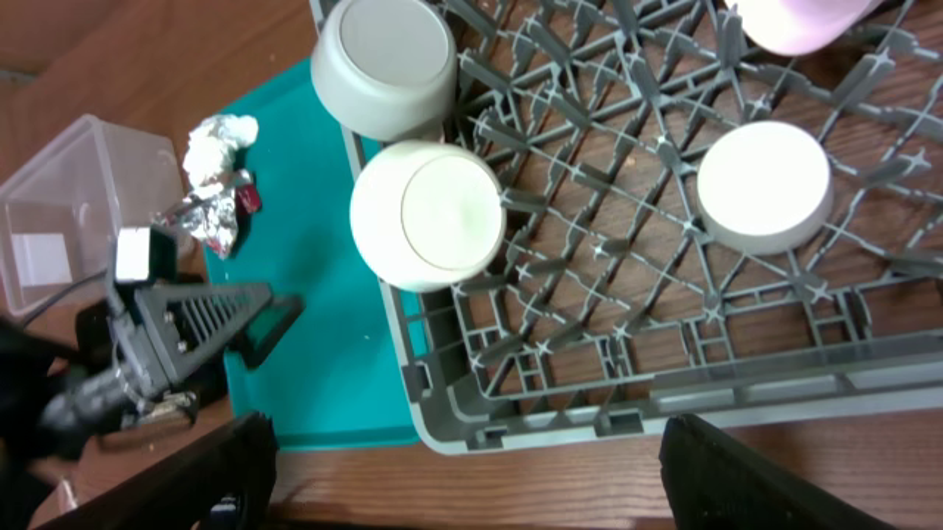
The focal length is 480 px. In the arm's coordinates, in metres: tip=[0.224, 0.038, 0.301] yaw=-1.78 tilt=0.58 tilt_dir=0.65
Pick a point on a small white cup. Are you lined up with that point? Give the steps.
Small white cup: pixel (428, 212)
Spot straight below the gripper: (645, 287)
Error right in the picture ≈ -0.130 m
Error up in the picture ≈ 0.055 m
Picture right, in the arm's axes = (cos(yaw), sin(yaw)) = (cos(-1.78), sin(-1.78)) = (-0.208, -0.978)
Picture up, in the arm's axes = (-sin(yaw), cos(yaw)) = (0.978, -0.208)
Move = error right × picture right + error up × picture up = -0.130 × (-0.208, -0.978) + 0.055 × (0.978, -0.208) = (0.081, 0.116) m
Goal = tip + move = (0.224, 0.038) + (0.081, 0.116) = (0.305, 0.154) m
Length of the move = √(0.081² + 0.116²) = 0.141 m
Lined up (within 0.02 m)? 0.141 ≥ 0.02, so no
